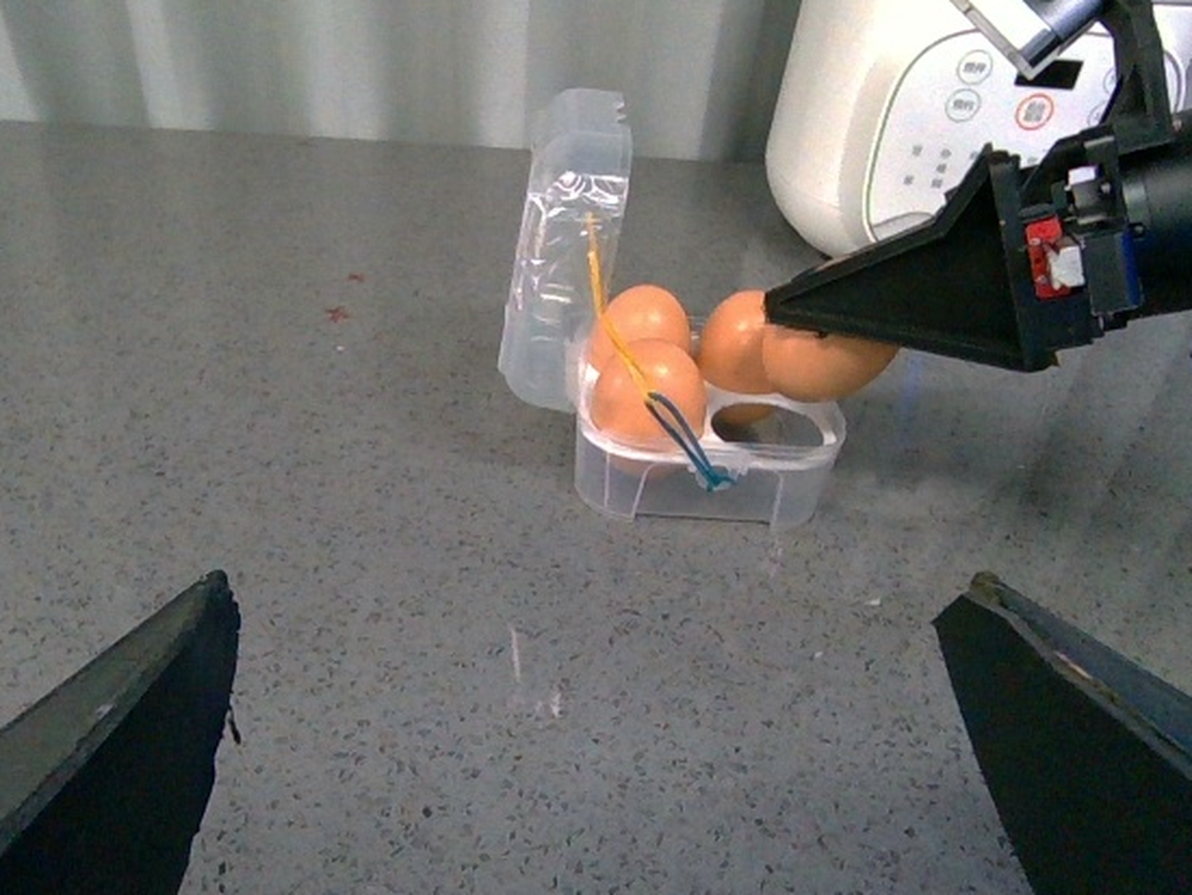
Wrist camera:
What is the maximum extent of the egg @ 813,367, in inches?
Roughly 1.5 in
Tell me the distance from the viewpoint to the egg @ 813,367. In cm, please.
Roughly 29.8 cm
